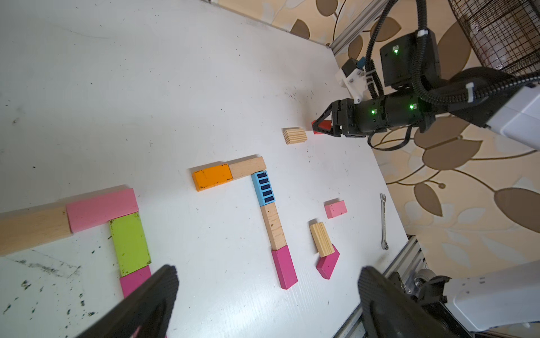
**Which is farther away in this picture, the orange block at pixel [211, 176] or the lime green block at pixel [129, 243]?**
The orange block

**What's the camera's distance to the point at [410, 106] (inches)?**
12.3 inches

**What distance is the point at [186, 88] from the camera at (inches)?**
13.1 inches

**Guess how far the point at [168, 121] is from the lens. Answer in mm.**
298 millimeters

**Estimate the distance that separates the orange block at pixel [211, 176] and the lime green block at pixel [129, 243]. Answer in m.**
0.126 meters

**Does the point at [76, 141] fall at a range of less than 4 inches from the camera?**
No

